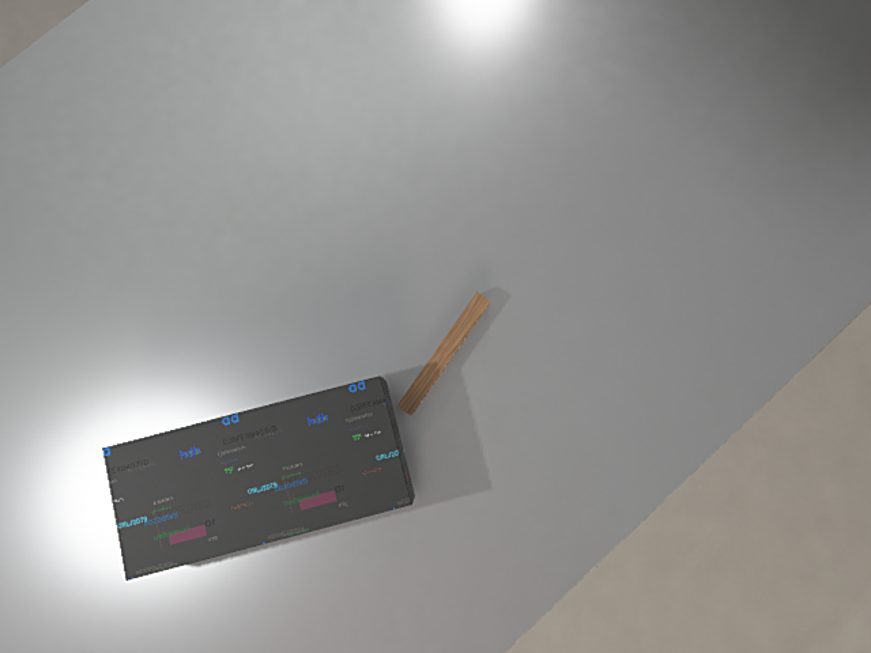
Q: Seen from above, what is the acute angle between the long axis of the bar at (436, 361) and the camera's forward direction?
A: 36 deg
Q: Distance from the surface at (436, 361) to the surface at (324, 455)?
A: 12 centimetres
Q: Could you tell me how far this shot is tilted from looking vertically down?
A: 9 deg
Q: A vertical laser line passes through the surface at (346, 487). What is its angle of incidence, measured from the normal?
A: 0 deg
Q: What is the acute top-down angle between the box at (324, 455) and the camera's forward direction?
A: 77 deg
